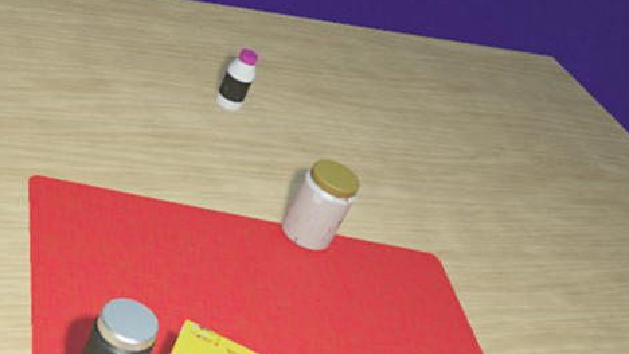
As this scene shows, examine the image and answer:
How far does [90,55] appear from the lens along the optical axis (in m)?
1.65

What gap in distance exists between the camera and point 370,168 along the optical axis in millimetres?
1736

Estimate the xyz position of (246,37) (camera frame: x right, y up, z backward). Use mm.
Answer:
(-128, 263, -1935)

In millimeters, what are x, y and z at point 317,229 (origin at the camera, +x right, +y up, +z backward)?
(4, -74, -1447)

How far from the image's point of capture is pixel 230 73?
1668mm

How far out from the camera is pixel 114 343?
1004mm

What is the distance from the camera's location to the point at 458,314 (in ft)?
4.94

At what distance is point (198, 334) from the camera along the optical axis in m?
1.12

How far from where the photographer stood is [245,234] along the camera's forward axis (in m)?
1.44

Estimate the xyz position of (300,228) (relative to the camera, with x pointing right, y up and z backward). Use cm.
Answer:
(-2.0, -7.2, -145.2)

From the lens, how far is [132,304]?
1043 mm

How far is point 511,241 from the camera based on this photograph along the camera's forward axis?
5.714ft
